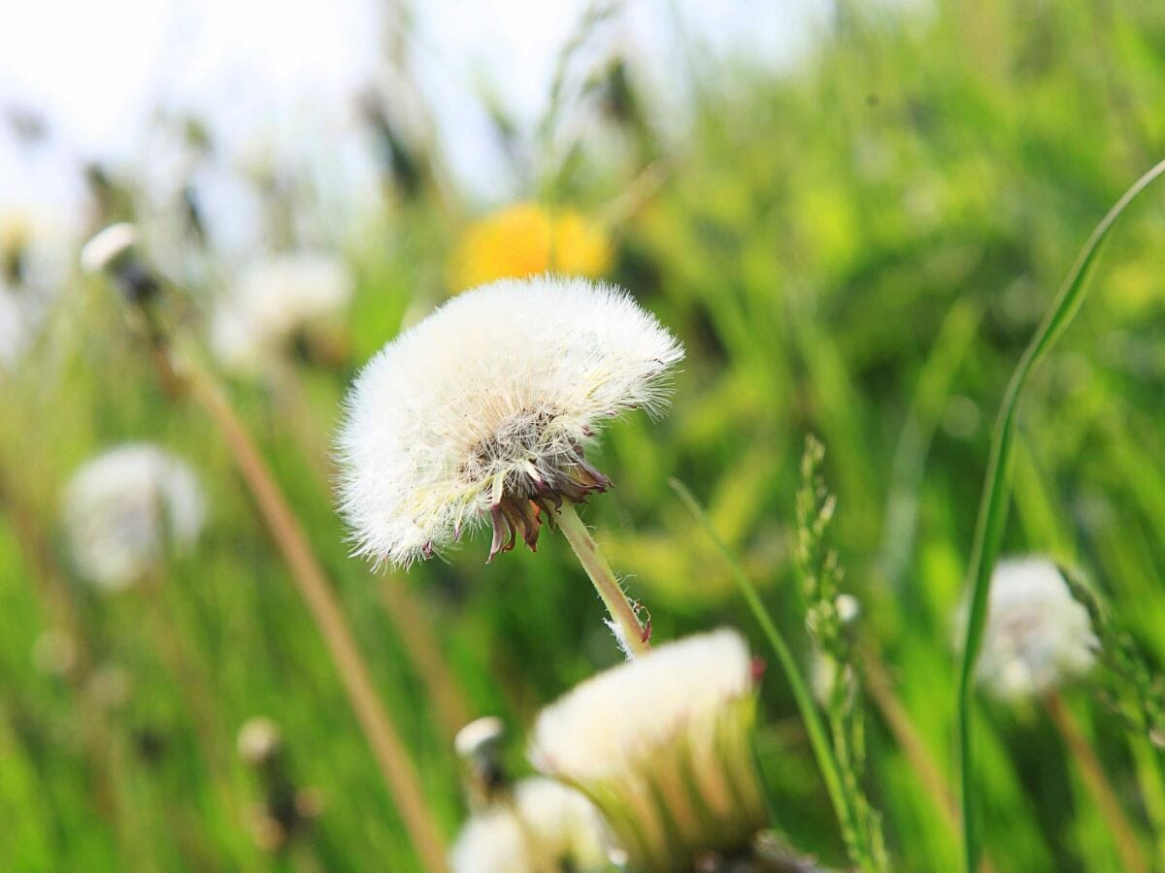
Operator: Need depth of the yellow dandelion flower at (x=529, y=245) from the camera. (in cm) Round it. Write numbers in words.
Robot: forty-five centimetres
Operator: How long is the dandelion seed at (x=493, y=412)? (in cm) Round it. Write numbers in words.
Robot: four centimetres
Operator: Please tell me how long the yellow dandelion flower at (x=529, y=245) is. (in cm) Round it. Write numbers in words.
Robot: four centimetres
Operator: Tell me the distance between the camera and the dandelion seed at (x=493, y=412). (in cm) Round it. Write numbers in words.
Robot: nineteen centimetres
